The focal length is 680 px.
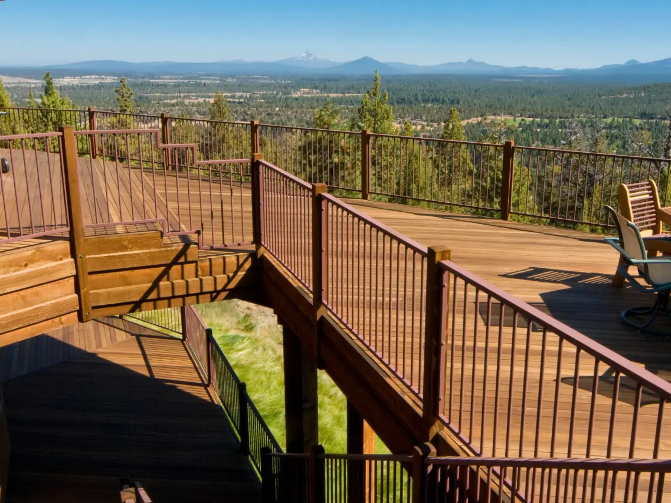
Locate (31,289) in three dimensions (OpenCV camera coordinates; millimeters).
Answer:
(-2676, 336, 6427)

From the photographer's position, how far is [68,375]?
1332cm

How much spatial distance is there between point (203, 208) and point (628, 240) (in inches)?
258

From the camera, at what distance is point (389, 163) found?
62.3 feet

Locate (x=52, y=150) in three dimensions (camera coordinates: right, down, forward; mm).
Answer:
(-8230, -2986, 21142)

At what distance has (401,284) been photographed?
20.9 ft

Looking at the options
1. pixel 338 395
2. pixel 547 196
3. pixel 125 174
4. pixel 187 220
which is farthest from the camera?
pixel 547 196

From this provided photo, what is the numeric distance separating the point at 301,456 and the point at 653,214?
4.76m

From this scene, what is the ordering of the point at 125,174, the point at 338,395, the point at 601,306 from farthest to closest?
1. the point at 338,395
2. the point at 125,174
3. the point at 601,306

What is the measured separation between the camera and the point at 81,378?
1326 centimetres

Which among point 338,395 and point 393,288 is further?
point 338,395

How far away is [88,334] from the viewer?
15.1 meters

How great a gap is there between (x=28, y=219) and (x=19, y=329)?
4.72ft

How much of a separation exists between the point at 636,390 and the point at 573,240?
23.0ft

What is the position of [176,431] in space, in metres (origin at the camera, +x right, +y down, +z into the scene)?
(-2.54, 2.93, 11.42)

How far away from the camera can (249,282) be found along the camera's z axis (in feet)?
25.1

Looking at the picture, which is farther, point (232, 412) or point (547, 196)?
point (547, 196)

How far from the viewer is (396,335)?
4137mm

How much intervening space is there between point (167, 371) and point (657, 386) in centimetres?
1256

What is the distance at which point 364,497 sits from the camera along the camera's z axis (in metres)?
6.45

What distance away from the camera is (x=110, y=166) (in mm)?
12563

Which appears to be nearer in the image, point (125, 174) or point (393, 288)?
point (393, 288)

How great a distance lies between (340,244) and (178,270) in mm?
1698
